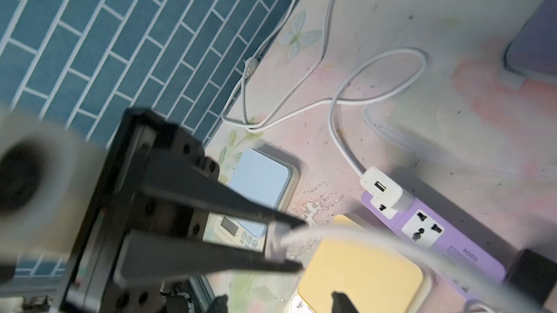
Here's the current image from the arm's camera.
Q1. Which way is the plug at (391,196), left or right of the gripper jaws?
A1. Right.

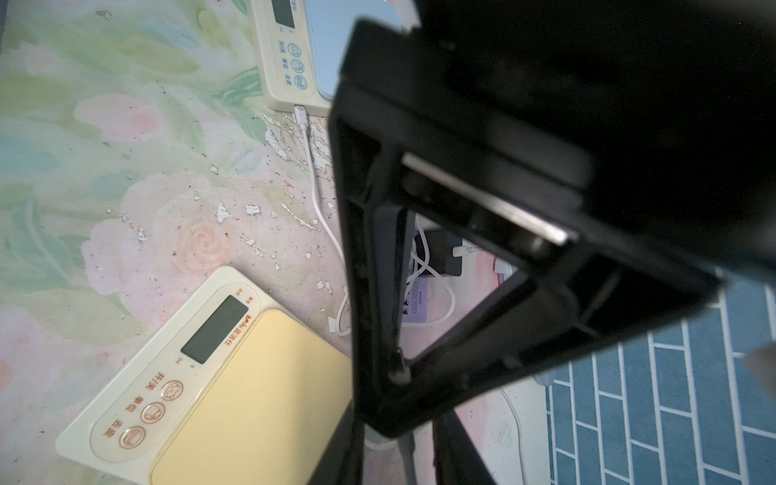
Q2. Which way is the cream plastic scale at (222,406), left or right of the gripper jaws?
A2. Left.

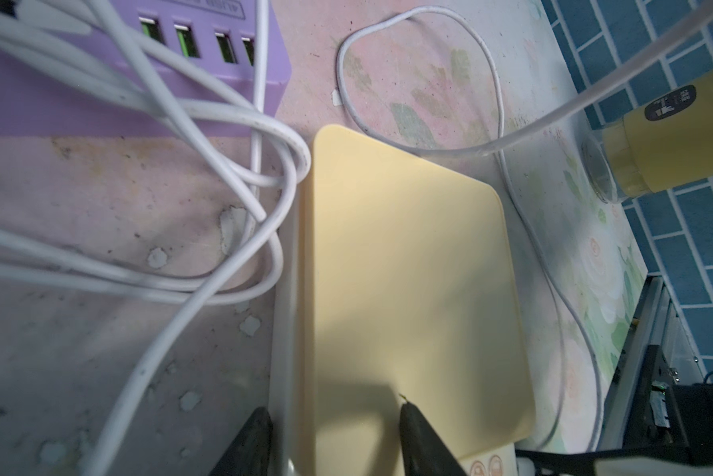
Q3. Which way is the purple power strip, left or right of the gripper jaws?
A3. Left.

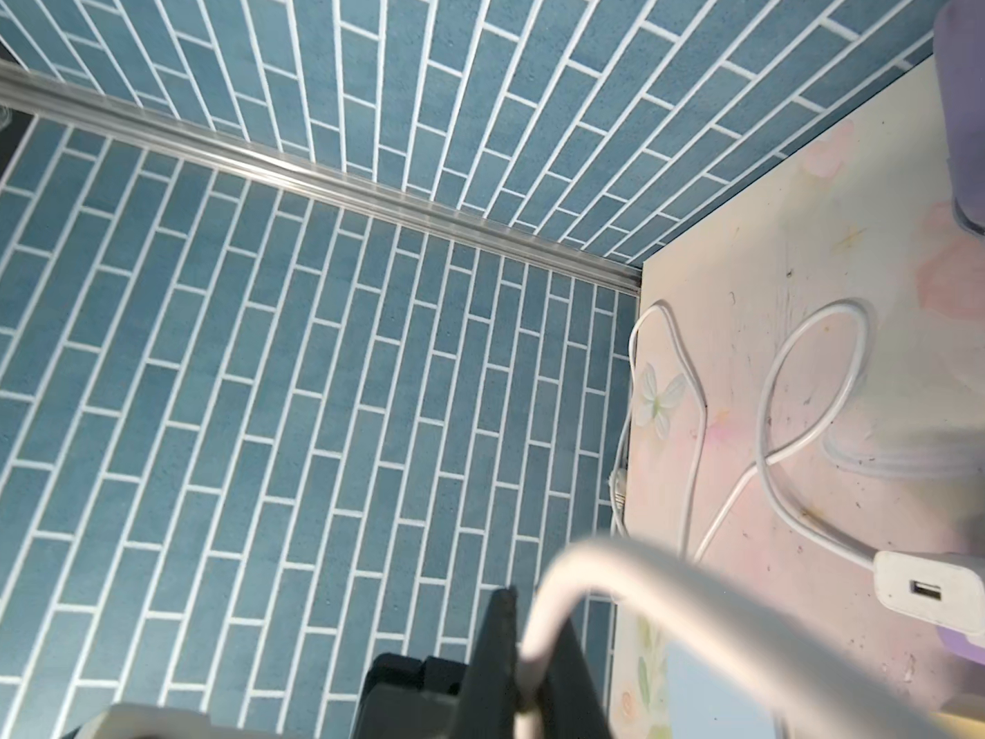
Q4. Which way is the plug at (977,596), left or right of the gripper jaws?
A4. Right.

